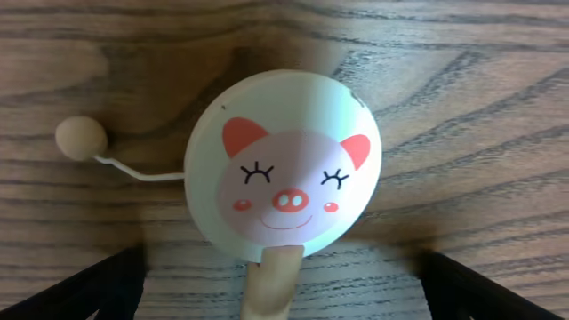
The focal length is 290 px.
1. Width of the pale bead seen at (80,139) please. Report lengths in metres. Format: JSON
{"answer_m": 0.013}
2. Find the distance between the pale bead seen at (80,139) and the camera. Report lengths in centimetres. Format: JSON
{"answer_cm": 8.1}
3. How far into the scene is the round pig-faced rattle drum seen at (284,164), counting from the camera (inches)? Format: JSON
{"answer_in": 2.7}
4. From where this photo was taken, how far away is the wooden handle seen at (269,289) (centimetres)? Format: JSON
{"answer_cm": 8.0}
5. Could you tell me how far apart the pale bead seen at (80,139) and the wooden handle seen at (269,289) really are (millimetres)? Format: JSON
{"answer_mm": 68}
